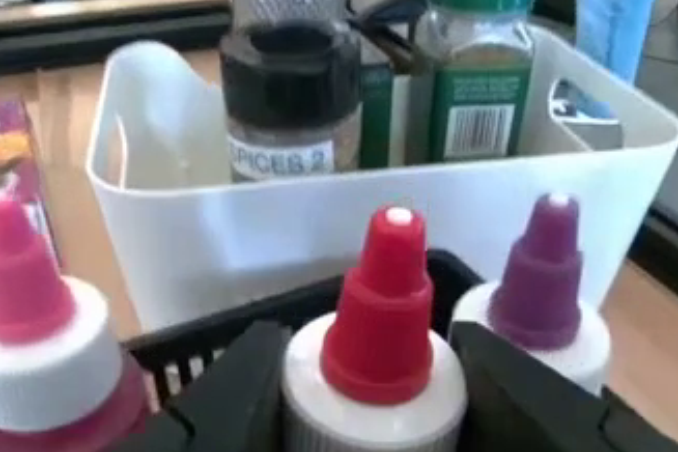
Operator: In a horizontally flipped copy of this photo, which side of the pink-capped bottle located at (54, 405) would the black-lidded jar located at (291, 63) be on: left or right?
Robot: left
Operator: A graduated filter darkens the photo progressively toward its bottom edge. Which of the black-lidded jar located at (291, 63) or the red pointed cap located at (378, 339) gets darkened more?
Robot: the red pointed cap
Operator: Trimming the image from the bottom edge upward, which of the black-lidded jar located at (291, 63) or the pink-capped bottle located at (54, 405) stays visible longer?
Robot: the black-lidded jar
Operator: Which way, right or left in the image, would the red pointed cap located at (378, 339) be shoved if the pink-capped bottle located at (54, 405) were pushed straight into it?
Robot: right
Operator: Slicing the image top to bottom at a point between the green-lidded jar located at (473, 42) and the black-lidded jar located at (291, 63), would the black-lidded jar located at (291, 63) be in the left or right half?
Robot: left
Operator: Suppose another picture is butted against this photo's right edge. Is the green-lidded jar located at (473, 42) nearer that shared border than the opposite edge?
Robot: yes
